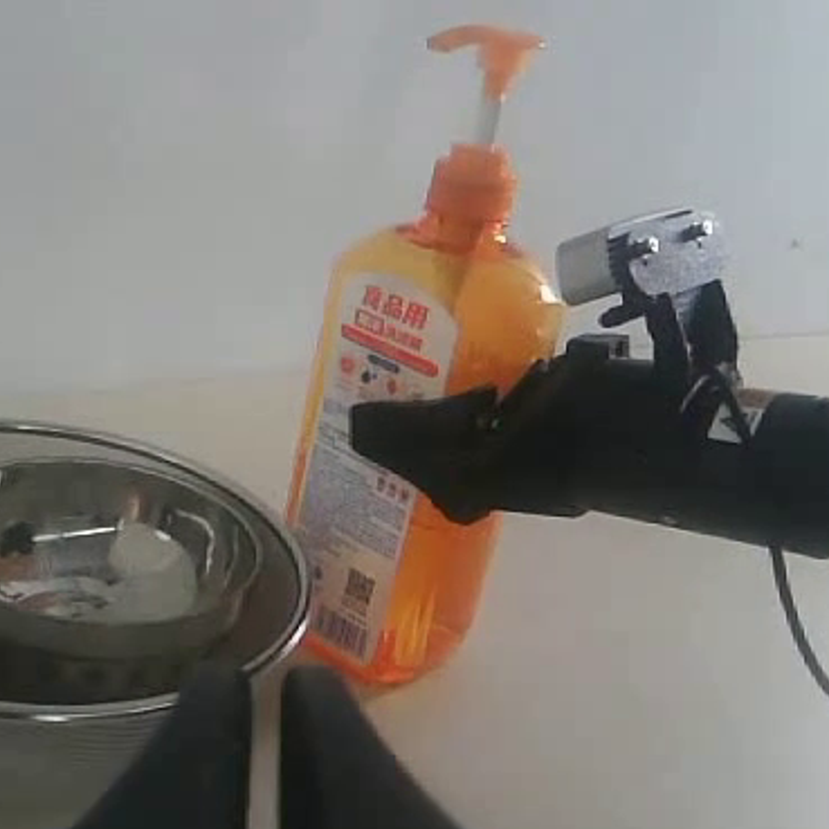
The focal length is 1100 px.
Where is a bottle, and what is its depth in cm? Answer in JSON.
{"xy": [439, 308], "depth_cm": 38.1}
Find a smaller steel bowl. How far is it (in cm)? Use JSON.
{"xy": [86, 578], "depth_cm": 47.7}
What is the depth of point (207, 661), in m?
0.43
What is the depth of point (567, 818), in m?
0.45
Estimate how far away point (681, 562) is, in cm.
69.6
